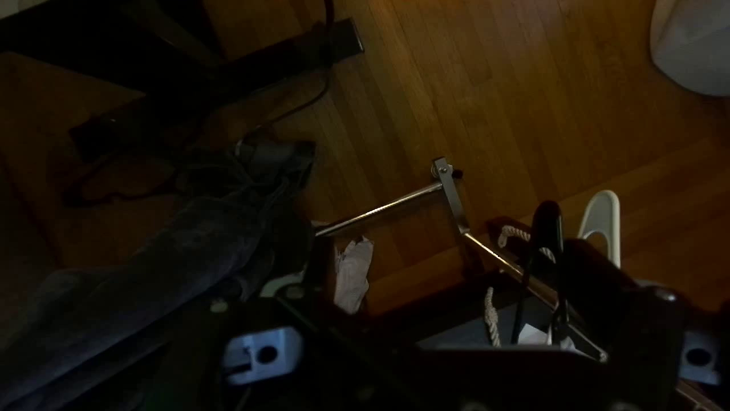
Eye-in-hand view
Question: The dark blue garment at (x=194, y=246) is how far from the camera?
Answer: 0.521 meters.

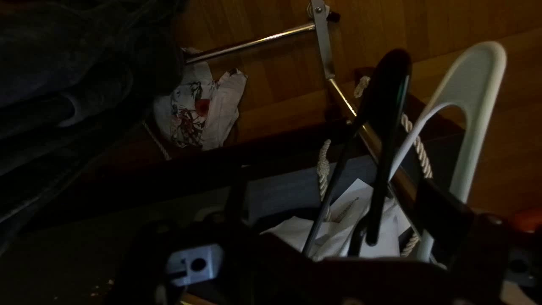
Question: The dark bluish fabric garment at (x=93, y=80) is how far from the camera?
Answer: 0.483 meters.

